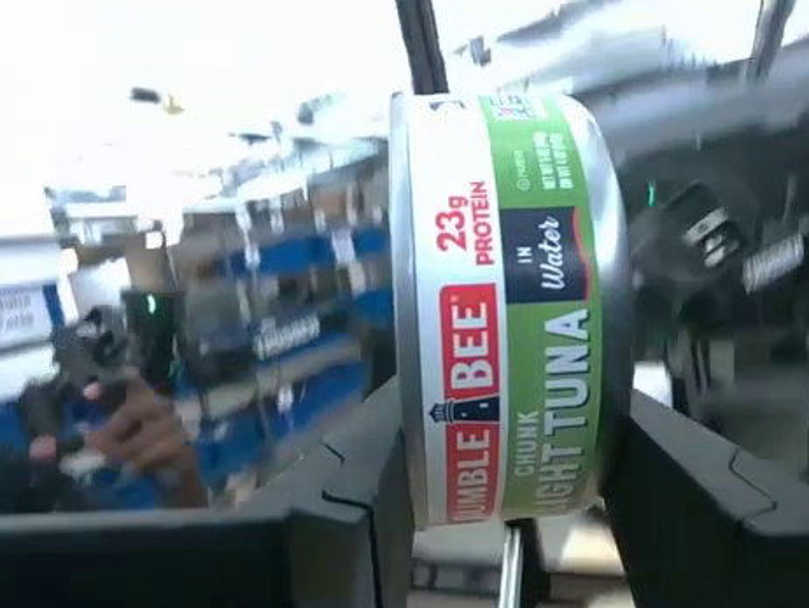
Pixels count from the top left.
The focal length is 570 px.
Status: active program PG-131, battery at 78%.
[request] What size is the green-labelled tuna tin at <506, 307> along its longest edge? Answer in a sentence.
[reply] In real life, the green-labelled tuna tin at <506, 307> is about 70mm long.
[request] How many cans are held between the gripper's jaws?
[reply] There is one can between the jaws.
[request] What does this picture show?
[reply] A can of Bumble Bee chunk light tuna in water is held on its side between dark gripper jaws, with a blurry, cluttered room behind it.
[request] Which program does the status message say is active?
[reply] PG-131
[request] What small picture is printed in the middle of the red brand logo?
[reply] A dark lighthouse
